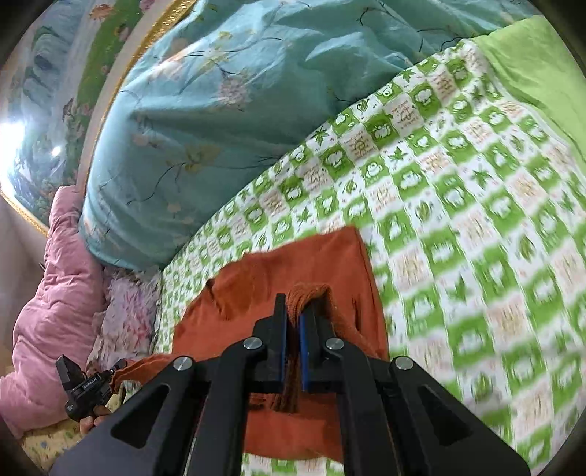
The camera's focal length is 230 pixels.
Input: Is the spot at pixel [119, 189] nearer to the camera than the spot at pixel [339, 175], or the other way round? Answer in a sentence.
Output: Depth-wise, of the spot at pixel [339, 175] and the spot at pixel [119, 189], the nearer is the spot at pixel [339, 175].
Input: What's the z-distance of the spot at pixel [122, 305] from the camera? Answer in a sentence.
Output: Along the camera's viewing axis, the spot at pixel [122, 305] is 0.549 m out.
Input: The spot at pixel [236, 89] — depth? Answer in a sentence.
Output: The spot at pixel [236, 89] appears at a camera distance of 0.253 m.
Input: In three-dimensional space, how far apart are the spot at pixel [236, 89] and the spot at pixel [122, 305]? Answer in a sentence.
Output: The direct distance between the spot at pixel [236, 89] and the spot at pixel [122, 305] works out to 0.678 m.
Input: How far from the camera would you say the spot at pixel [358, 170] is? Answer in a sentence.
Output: The camera sees the spot at pixel [358, 170] at a depth of 0.297 m.
